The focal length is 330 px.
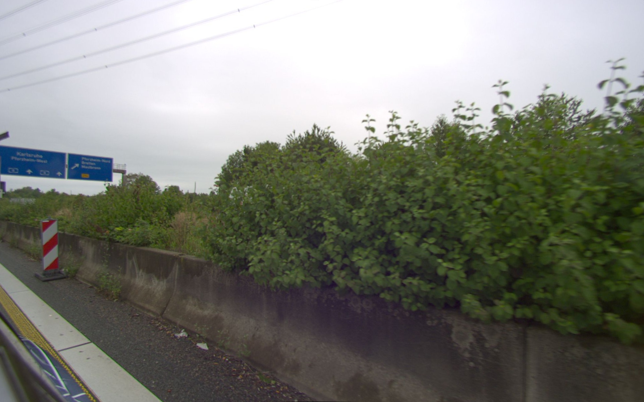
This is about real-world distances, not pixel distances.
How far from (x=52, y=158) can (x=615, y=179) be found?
68665 millimetres

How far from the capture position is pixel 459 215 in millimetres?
2063

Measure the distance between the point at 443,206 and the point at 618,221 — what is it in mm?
858

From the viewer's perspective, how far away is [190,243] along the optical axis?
5.62m

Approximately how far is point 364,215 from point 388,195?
300 mm

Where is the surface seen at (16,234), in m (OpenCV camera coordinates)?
(-11.58, 1.29, 12.90)

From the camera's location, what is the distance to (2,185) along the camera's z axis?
27.1 m

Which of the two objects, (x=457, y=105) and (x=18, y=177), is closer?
(x=457, y=105)

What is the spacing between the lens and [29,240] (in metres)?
11.1

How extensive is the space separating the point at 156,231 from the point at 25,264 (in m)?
5.64

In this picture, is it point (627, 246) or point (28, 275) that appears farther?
point (28, 275)

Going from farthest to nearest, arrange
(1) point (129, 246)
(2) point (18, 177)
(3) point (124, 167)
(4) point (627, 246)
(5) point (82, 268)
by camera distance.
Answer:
(3) point (124, 167)
(2) point (18, 177)
(5) point (82, 268)
(1) point (129, 246)
(4) point (627, 246)

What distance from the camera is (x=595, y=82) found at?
70.1 inches

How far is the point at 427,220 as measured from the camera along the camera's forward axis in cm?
229

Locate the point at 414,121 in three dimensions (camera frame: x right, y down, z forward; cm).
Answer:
(76, -60, 262)

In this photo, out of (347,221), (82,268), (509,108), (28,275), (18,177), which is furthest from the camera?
(18,177)

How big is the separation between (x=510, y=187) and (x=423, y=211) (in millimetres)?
627

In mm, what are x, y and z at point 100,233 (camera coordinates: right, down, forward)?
(-4038, 623, 6254)

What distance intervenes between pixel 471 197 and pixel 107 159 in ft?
229

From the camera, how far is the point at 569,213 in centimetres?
170

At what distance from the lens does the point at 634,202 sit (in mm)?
1673

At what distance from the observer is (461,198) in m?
2.17

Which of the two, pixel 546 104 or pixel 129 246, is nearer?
pixel 546 104
